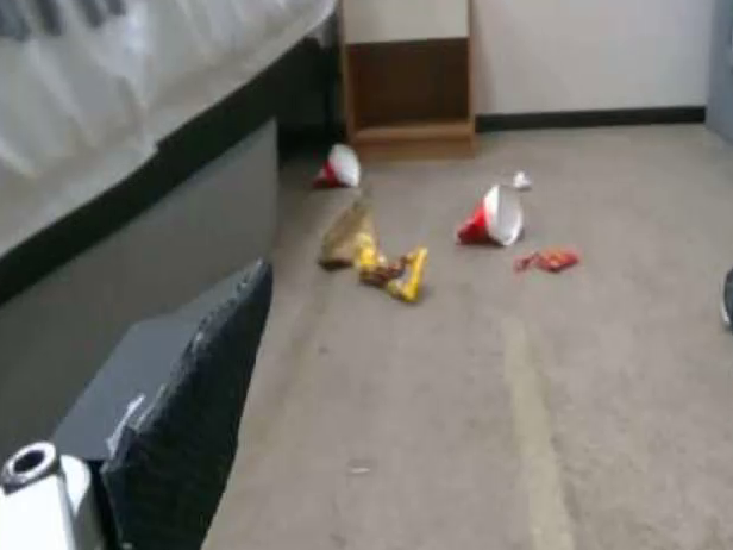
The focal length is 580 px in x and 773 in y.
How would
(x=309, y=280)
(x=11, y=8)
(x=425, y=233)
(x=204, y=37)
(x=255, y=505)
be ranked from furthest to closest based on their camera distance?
(x=425, y=233) > (x=309, y=280) > (x=204, y=37) > (x=255, y=505) > (x=11, y=8)

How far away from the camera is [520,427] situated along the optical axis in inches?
26.13

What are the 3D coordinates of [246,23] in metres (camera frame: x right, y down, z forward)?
(-0.198, -0.317, 1.011)

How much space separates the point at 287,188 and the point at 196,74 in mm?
719

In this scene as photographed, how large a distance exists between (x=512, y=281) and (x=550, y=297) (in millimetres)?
81

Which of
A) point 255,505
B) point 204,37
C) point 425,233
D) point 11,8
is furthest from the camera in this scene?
point 425,233

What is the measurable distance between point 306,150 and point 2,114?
4.702ft

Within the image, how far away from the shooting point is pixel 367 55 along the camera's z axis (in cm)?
186.5

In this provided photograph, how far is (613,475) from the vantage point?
58.2 centimetres

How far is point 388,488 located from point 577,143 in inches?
54.74

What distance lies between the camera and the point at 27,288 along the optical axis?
62.2 centimetres

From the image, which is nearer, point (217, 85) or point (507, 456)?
point (507, 456)

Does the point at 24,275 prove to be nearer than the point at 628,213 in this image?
Yes

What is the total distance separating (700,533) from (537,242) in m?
0.667

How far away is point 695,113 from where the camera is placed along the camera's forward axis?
1.858 m

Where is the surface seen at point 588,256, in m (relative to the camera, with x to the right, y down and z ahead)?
(0.415, -0.025, 1.052)

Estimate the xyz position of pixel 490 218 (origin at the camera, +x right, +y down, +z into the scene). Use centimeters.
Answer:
(24.2, -8.0, 110.8)

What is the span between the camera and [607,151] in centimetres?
164.4

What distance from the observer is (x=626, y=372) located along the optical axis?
2.411 ft

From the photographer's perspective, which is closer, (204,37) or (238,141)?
(204,37)

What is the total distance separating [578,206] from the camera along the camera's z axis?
50.54 inches

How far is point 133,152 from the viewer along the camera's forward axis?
26.88 inches

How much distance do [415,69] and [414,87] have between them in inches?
1.67
